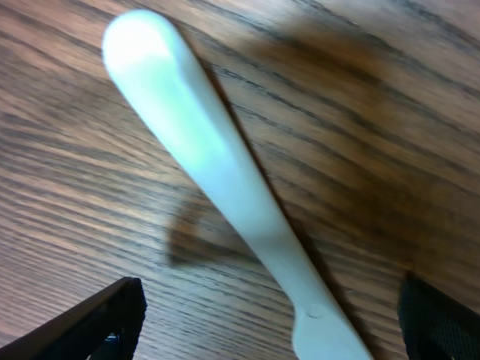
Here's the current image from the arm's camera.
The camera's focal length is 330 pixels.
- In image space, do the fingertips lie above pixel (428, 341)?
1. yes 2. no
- 1. yes
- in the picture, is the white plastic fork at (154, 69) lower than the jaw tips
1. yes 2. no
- 2. no
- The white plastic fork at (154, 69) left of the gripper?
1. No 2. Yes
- 2. Yes
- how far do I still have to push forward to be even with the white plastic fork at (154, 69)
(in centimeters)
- 1.6 centimeters
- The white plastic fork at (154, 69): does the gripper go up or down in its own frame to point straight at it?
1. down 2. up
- 2. up
